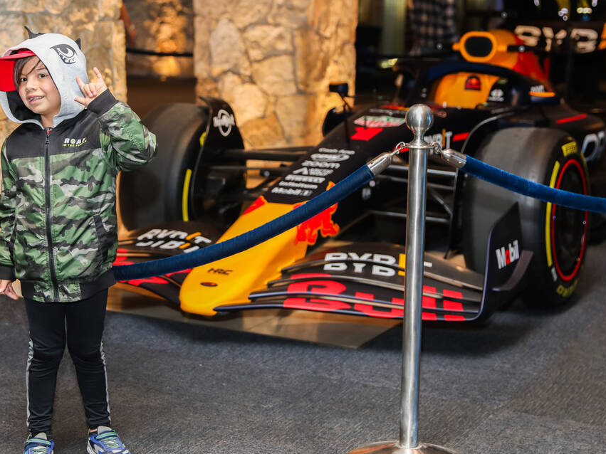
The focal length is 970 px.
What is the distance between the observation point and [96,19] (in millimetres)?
5344

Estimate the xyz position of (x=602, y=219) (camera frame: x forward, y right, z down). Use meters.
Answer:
(6.06, 1.86, -0.05)

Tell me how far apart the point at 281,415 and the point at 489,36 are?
3.36 metres

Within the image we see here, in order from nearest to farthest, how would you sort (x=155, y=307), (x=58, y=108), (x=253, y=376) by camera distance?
(x=58, y=108) < (x=253, y=376) < (x=155, y=307)

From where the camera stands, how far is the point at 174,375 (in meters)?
3.60

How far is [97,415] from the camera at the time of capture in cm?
293

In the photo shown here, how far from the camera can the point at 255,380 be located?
356 centimetres

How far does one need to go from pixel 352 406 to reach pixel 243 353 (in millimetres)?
658

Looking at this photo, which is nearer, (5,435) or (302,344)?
(5,435)

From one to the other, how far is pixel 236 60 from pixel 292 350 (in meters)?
4.36

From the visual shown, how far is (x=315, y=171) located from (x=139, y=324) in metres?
1.03

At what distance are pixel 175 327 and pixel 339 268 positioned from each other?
834 millimetres

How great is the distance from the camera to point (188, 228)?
435 cm

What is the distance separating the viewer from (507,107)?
5291 mm

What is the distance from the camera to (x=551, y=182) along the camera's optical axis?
13.9 feet

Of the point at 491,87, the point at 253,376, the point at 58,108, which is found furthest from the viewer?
the point at 491,87

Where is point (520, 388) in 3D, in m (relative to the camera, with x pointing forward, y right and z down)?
(3.53, 0.79, 0.59)

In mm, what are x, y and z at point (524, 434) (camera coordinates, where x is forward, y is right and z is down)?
(3130, 710, 665)

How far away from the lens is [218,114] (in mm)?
5161

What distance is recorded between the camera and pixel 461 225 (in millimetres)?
4600

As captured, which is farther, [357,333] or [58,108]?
[357,333]

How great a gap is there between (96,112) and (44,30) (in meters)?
2.56

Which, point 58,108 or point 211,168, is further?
point 211,168
